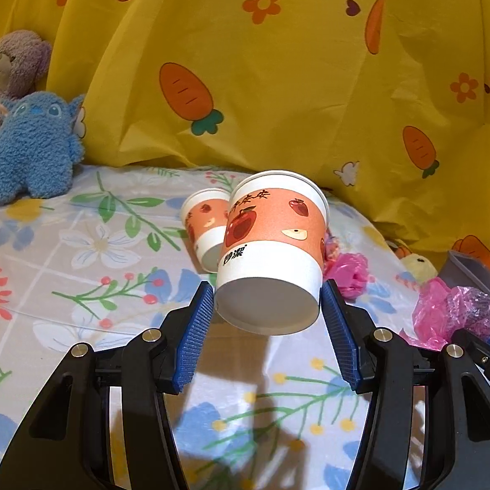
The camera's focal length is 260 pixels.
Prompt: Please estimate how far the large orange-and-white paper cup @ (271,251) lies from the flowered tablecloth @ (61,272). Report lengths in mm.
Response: about 233 mm

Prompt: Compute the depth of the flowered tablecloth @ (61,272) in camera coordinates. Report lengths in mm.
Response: about 197 mm

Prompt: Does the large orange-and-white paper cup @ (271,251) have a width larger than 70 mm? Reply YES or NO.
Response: NO

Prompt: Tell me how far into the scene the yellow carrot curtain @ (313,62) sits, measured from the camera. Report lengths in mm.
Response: about 359 mm

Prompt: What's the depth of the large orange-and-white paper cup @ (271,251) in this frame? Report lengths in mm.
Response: about 112 mm

